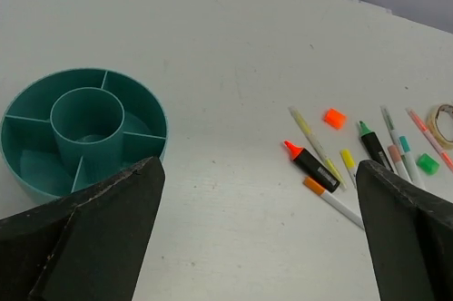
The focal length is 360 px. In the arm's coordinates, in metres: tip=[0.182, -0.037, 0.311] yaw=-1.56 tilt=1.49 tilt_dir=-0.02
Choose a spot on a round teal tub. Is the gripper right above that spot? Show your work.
Round teal tub: pixel (83, 123)
Going straight down, the gripper lands at: (166, 289)
Error right in the image ≈ -0.120 m
Error up in the image ≈ 0.142 m
Image right, in the arm's axes = (cos(yaw), sin(yaw)) = (cos(-1.56), sin(-1.56)) = (0.011, -1.000)
Image up, in the arm's axes = (-sin(yaw), cos(yaw)) = (1.000, 0.011)
Move = error right × image right + error up × image up = -0.120 × (0.011, -1.000) + 0.142 × (1.000, 0.011) = (0.141, 0.122) m
Target = tip + move = (0.182, -0.037) + (0.141, 0.122) = (0.323, 0.085) m
Length of the move = √(0.141² + 0.122²) = 0.186 m
Lined up (within 0.02 m)? 0.186 ≥ 0.02, so no
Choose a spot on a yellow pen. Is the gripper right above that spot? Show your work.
Yellow pen: pixel (307, 131)
Going straight down, the gripper lands at: (166, 289)
Error right in the image ≈ 0.173 m
Error up in the image ≈ 0.236 m
Image right, in the arm's axes = (cos(yaw), sin(yaw)) = (cos(-1.56), sin(-1.56)) = (0.011, -1.000)
Image up, in the arm's axes = (-sin(yaw), cos(yaw)) = (1.000, 0.011)
Move = error right × image right + error up × image up = 0.173 × (0.011, -1.000) + 0.236 × (1.000, 0.011) = (0.238, -0.170) m
Target = tip + move = (0.182, -0.037) + (0.238, -0.170) = (0.420, -0.207) m
Length of the move = √(0.238² + (-0.170)²) = 0.292 m
Lined up (within 0.02 m)? 0.292 ≥ 0.02, so no
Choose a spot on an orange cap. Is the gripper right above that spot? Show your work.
Orange cap: pixel (335, 118)
Going straight down, the gripper lands at: (166, 289)
Error right in the image ≈ 0.220 m
Error up in the image ≈ 0.268 m
Image right, in the arm's axes = (cos(yaw), sin(yaw)) = (cos(-1.56), sin(-1.56)) = (0.011, -1.000)
Image up, in the arm's axes = (-sin(yaw), cos(yaw)) = (1.000, 0.011)
Move = error right × image right + error up × image up = 0.220 × (0.011, -1.000) + 0.268 × (1.000, 0.011) = (0.270, -0.217) m
Target = tip + move = (0.182, -0.037) + (0.270, -0.217) = (0.452, -0.254) m
Length of the move = √(0.270² + (-0.217)²) = 0.346 m
Lined up (within 0.02 m)? 0.346 ≥ 0.02, so no
